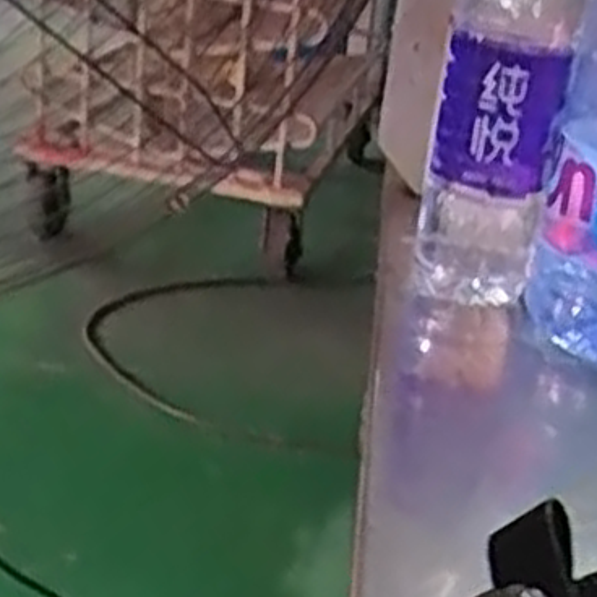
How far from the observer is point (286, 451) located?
1800 mm

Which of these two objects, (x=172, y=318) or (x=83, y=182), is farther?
(x=83, y=182)

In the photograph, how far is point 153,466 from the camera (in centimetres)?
190.8

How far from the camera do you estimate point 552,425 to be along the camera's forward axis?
59.1 cm

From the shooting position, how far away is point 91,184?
2.445m

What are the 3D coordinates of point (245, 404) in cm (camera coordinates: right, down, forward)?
(-8.5, 17.2, 193.7)

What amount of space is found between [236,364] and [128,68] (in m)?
0.669

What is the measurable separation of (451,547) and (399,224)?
19.8 cm

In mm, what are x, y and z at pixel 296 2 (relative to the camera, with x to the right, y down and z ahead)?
(-3, -532, 2202)

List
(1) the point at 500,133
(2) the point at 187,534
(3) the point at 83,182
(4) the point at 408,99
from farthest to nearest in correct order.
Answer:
(3) the point at 83,182 → (2) the point at 187,534 → (4) the point at 408,99 → (1) the point at 500,133

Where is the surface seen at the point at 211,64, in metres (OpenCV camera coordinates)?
(-0.160, -0.435, 2.278)

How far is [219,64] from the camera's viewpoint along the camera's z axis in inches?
89.20

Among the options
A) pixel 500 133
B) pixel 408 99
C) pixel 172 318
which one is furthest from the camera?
pixel 172 318

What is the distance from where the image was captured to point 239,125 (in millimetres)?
2295

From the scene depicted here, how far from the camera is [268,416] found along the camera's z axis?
6.212ft

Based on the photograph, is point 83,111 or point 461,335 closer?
point 461,335

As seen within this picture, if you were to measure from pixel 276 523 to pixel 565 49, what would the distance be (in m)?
1.263

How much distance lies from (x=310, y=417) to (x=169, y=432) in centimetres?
25.0

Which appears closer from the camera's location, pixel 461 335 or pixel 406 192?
pixel 461 335

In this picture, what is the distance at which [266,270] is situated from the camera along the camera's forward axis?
2.307 metres

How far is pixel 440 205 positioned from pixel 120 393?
4.834 ft

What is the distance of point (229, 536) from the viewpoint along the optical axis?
176.2 centimetres

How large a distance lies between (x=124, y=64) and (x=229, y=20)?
25.4 centimetres
